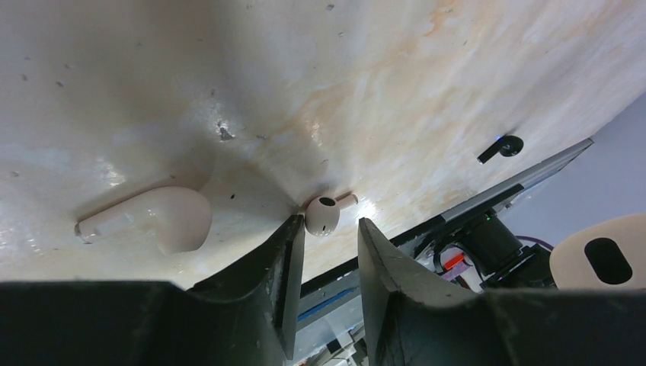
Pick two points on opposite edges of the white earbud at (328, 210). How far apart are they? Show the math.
Real span ≈ 1.6 cm
Endpoints: (314, 198), (339, 220)
Span in pixels = √((339 − 314)² + (220 − 198)²) = 33 px
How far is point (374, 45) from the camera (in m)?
0.09
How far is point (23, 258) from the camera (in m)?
0.08
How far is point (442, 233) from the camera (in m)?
0.39
